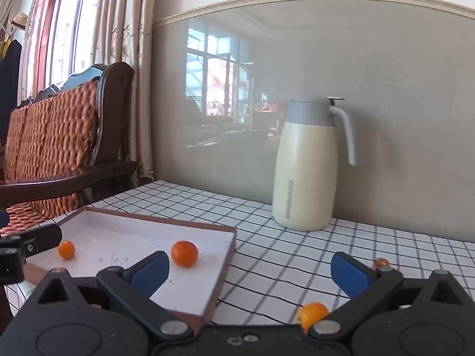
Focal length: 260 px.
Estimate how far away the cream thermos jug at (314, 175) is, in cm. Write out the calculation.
Actual size ≈ 26.6 cm
Edges: (308, 230), (323, 96)
Size in pixels = √((323 − 308)² + (230 − 96)²) = 135 px
Distance = focal length × actual size ÷ size in pixels = 260 × 26.6 ÷ 135 = 51.2 cm
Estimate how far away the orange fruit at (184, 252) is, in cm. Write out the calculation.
Actual size ≈ 4.0 cm
Edges: (184, 240), (184, 267)
Size in pixels = 267 − 240 = 27 px
Distance = focal length × actual size ÷ size in pixels = 260 × 4.0 ÷ 27 = 38.5 cm
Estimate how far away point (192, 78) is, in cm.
71.2
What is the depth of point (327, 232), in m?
0.517
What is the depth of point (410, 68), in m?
0.450
